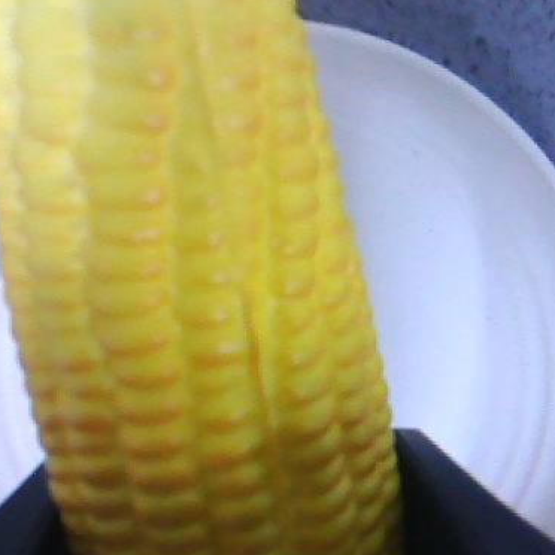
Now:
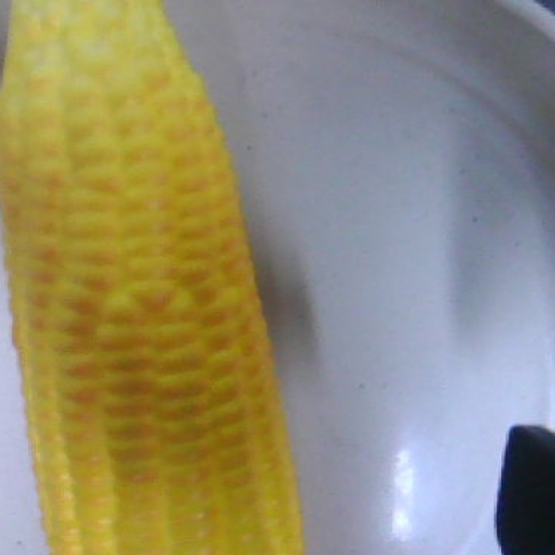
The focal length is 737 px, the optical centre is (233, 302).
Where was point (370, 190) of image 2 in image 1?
[360, 209]
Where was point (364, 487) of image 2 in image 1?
hidden
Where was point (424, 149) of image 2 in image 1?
[397, 182]
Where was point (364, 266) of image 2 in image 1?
hidden
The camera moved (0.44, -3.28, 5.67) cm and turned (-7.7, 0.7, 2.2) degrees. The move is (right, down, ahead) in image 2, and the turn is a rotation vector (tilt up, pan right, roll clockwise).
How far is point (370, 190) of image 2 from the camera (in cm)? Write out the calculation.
Match in image 1: (360, 209)
Lens distortion: small
Without the rotation = (360, 209) rotated by (7.7, -0.7, -2.2) degrees = (348, 102)
Shift in y = 102 - 190 = -88 px
Pixels from centre = 102 - 302 = -200 px
Depth = (focal length * move down - pixels from centre * move ahead) / shift = (737 * (-3.28) - (-200) * 5.67) / (-88) = (-2417.36 - (-1134)) / (-88) = -1283.36 / (-88) = 14.6 cm
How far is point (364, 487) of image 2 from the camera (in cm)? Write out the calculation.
Match in image 1: hidden, so can't triangulate
Estimated depth ≈ 15.8 cm
